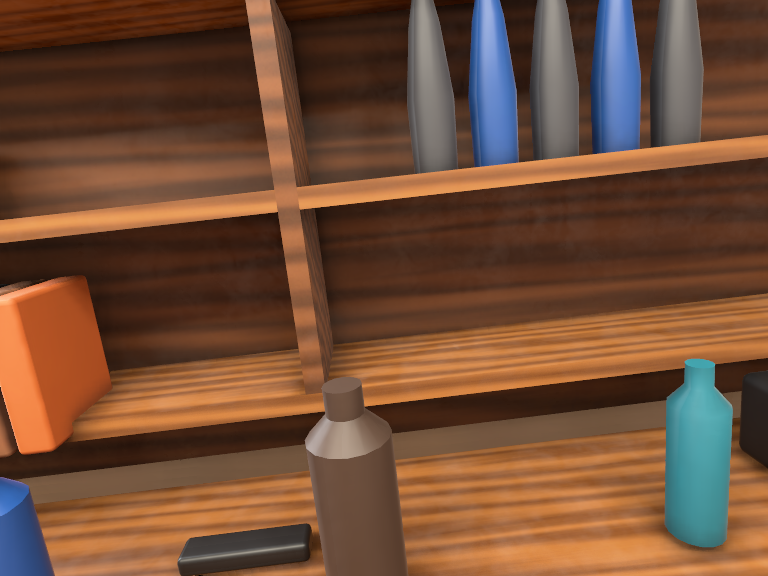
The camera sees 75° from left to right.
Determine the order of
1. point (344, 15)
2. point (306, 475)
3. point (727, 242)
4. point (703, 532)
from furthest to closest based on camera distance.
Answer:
1. point (727, 242)
2. point (306, 475)
3. point (344, 15)
4. point (703, 532)

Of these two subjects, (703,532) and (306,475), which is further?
(306,475)

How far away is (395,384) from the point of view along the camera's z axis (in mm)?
741

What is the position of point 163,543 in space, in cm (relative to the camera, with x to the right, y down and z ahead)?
(-33.3, 38.6, 75.1)

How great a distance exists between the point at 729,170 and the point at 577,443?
1.884ft

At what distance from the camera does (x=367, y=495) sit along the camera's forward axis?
535 millimetres

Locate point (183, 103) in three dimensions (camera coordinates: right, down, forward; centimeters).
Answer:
(-34.3, -31.5, 85.1)

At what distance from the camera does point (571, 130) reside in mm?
704

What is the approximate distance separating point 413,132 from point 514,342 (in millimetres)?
393

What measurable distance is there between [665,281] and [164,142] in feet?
3.139

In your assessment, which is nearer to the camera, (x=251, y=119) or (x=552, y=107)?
(x=552, y=107)

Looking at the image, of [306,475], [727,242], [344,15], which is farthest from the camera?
[727,242]

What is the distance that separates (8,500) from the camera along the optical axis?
52.9 centimetres

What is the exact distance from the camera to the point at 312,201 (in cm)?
68.0

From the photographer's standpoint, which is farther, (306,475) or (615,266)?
(615,266)

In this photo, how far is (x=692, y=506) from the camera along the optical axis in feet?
2.016

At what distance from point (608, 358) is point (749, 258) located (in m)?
0.449

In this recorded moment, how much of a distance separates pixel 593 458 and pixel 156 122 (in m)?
0.941

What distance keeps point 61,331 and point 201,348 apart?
0.829 feet

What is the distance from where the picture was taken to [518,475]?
820 mm

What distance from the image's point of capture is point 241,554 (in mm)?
672

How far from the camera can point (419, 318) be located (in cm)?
95.0

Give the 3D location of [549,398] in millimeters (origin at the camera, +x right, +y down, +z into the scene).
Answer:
(332, 221, 998)
